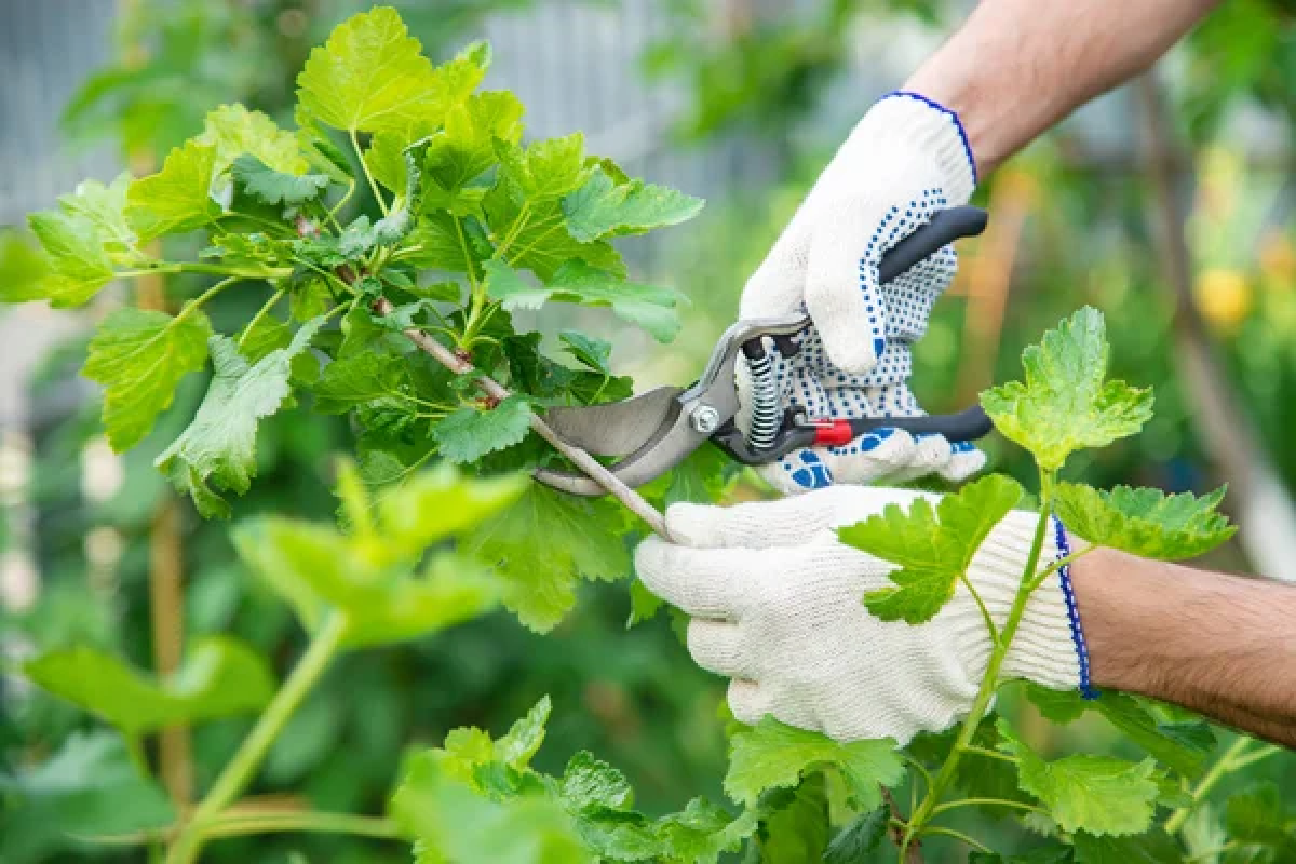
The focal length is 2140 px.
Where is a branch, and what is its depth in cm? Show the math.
Pixel: (536, 426)
Edge pixels: (376, 301), (666, 532)
Apparent span = √((666 - 376)² + (532 - 301)²) = 371 px
Physical span ≈ 14.3 cm
Depth = focal length · physical span / apparent span = 2140 · 14.3 / 371 = 82.5 cm
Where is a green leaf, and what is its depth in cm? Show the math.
Pixel: (383, 560)
Edge pixels: (264, 579), (515, 497)
Apparent span = √((515 - 264)² + (579 - 497)²) = 264 px
Physical span ≈ 6.7 cm
Depth = focal length · physical span / apparent span = 2140 · 6.7 / 264 = 54.3 cm
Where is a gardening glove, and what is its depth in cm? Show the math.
Pixel: (826, 621)
Edge pixels: (640, 577), (1085, 655)
Apparent span = √((1085 - 640)² + (655 - 577)²) = 452 px
Physical span ≈ 17.7 cm
Depth = focal length · physical span / apparent span = 2140 · 17.7 / 452 = 83.8 cm
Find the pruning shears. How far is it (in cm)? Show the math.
Pixel: (718, 394)
Edge pixels: (541, 480), (981, 230)
Apparent span = √((981 - 541)² + (480 - 230)²) = 506 px
Physical span ≈ 20.6 cm
Depth = focal length · physical span / apparent span = 2140 · 20.6 / 506 = 87.1 cm
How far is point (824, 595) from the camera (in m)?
0.832
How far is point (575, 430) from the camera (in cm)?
84.4
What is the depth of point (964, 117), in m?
1.005
